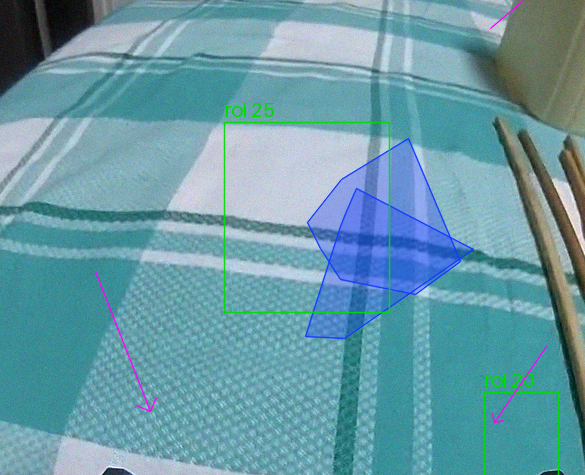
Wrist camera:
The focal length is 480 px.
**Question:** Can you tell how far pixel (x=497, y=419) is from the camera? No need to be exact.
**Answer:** about 0.13 m

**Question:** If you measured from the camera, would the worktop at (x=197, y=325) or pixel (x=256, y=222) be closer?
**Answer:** the worktop at (x=197, y=325)

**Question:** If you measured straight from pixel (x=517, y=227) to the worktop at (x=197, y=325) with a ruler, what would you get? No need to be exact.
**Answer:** about 0.14 m

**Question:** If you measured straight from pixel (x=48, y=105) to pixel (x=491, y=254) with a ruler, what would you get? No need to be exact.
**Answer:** about 0.27 m

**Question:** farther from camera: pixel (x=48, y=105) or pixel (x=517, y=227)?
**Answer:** pixel (x=48, y=105)

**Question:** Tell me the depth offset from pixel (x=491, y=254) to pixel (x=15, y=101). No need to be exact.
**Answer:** about 0.10 m

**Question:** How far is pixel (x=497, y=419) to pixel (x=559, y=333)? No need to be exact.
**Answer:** about 0.05 m

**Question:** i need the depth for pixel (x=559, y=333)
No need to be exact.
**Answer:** about 0.15 m

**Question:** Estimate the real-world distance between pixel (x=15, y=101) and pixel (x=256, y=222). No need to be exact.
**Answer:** about 0.22 m

